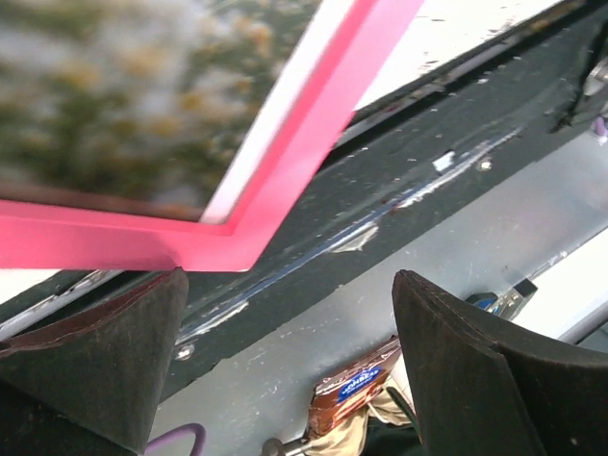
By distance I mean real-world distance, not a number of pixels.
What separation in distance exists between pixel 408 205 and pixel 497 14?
0.118 meters

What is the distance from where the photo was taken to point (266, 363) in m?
0.316

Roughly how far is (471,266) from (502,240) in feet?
0.150

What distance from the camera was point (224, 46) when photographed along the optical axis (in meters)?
0.113

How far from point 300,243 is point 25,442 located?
6.62 inches

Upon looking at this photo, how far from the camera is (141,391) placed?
10.6 centimetres

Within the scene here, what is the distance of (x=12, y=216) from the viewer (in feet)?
0.354

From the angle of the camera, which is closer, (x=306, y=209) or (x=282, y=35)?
(x=282, y=35)

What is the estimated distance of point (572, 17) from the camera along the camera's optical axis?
21.3 cm

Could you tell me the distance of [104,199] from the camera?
0.413 feet

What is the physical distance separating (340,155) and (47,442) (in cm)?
16.0

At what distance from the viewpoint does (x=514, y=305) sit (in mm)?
649

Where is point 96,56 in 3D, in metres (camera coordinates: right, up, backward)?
(-0.054, 0.044, -0.097)

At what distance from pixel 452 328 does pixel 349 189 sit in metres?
0.134

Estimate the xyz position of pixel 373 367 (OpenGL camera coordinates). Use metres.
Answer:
(0.085, -0.170, -0.453)

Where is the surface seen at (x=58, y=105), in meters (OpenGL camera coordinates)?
(-0.065, 0.033, -0.100)

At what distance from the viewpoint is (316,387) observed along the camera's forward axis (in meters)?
0.428

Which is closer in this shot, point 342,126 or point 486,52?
point 342,126

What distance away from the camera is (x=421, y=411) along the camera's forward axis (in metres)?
0.112

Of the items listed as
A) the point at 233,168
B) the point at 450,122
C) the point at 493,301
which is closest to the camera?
the point at 233,168

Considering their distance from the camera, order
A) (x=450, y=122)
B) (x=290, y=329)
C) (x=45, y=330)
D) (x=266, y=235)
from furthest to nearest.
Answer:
(x=290, y=329)
(x=450, y=122)
(x=266, y=235)
(x=45, y=330)

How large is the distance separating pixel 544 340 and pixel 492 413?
0.068 ft

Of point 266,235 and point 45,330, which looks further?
point 266,235
